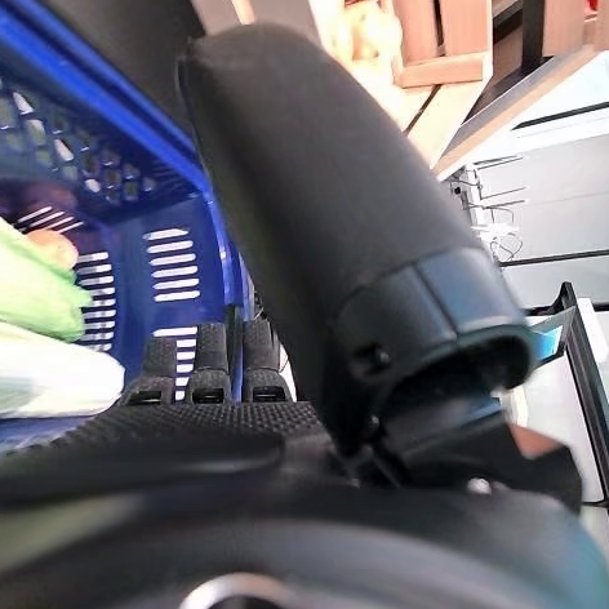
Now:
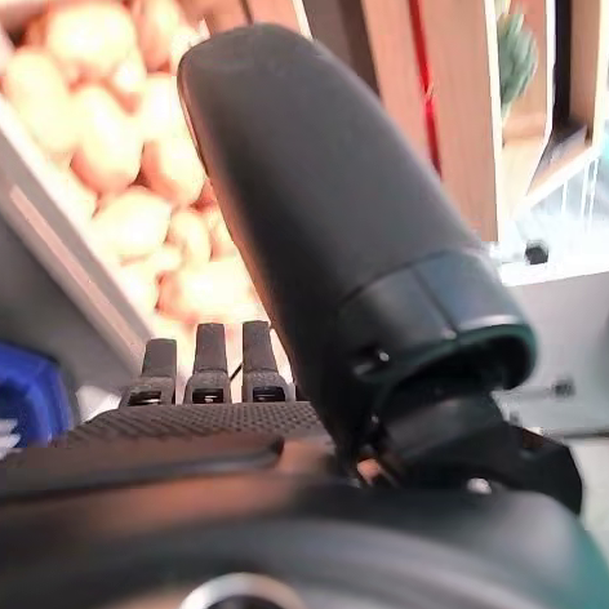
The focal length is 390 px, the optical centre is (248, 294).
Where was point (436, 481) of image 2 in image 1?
on the gripper
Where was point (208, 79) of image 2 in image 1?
on the gripper
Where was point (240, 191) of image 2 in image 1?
on the gripper
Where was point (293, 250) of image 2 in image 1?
on the gripper
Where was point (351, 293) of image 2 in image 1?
on the gripper
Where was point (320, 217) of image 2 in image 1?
on the gripper
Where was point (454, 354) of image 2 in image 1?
on the gripper
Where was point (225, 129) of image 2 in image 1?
on the gripper
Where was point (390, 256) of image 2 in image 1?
on the gripper
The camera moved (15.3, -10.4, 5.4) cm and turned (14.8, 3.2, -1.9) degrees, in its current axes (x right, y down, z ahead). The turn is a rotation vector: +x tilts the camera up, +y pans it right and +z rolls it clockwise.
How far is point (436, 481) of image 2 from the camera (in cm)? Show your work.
Same point in image 1: it moves with the camera, so can't triangulate
Estimated depth ~ 5.6 cm
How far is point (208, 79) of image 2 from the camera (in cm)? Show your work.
Same point in image 1: it moves with the camera, so can't triangulate
Estimated depth ~ 7.7 cm
